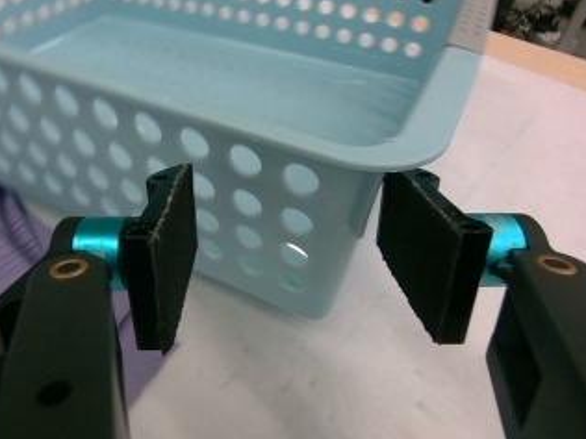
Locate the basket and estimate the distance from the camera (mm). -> column 47, row 136, 154 mm
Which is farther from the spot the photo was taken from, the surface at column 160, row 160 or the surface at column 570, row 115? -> The surface at column 570, row 115
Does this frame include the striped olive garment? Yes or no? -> No
